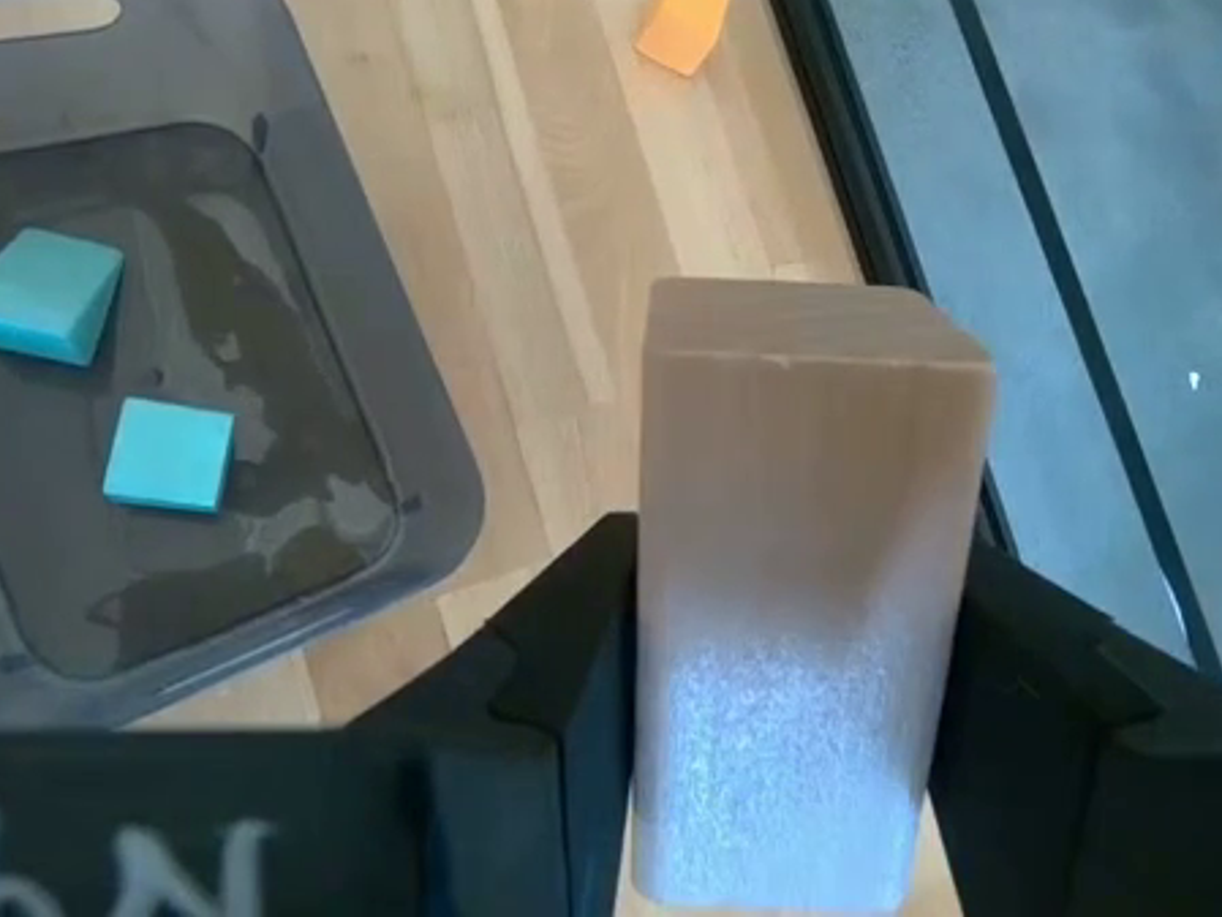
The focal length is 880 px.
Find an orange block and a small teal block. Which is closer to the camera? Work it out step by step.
Orange block: at (679, 36), depth ≈ 40.0 cm
Small teal block: at (31, 306), depth ≈ 25.9 cm
Comparison: 25.9 < 40.0
Closer: small teal block
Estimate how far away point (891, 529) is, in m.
0.08
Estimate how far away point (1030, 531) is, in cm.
163.6
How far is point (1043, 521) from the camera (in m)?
1.66
